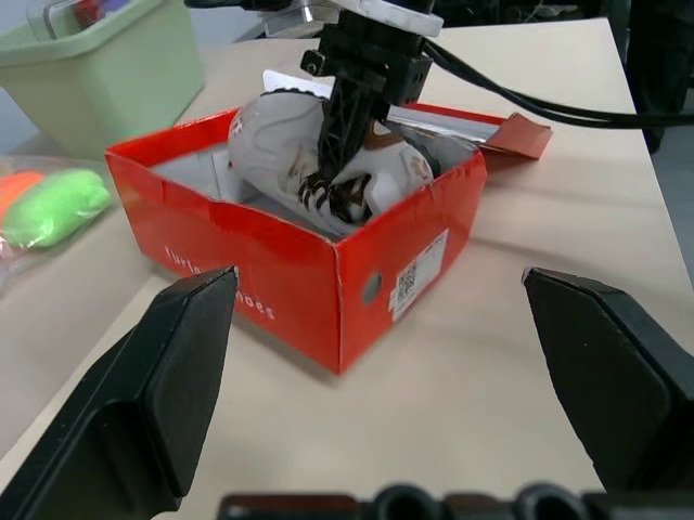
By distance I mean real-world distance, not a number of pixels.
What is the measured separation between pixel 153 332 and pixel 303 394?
0.18m

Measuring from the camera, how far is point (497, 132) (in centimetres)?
33.0

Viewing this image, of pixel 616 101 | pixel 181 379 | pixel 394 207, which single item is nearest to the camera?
pixel 181 379

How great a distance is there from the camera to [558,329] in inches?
3.48

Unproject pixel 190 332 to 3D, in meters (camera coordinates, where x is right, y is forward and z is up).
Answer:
(-0.026, 0.072, -0.012)

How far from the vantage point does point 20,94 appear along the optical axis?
426 mm

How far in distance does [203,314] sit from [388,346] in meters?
0.18

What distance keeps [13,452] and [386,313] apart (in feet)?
0.75

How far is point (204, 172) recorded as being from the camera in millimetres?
332

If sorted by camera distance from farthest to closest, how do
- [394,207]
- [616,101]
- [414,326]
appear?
[616,101], [414,326], [394,207]

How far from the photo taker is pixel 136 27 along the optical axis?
1.530ft

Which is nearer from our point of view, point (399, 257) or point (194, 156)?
point (399, 257)

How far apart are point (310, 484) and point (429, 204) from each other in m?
0.15

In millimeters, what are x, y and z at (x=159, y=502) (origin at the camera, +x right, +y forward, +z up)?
(-30, 68, -39)

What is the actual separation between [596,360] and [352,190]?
19.9 centimetres

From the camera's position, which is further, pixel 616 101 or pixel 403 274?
pixel 616 101

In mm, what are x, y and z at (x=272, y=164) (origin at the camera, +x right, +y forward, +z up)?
(-51, 294, 66)

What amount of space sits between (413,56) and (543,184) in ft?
0.57

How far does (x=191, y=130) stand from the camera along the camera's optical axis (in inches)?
12.52

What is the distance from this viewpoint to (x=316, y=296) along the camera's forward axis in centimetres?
19.9

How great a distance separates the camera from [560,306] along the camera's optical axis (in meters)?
0.09

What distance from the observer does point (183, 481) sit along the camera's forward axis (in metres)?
0.07

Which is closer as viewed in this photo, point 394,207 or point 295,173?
point 394,207
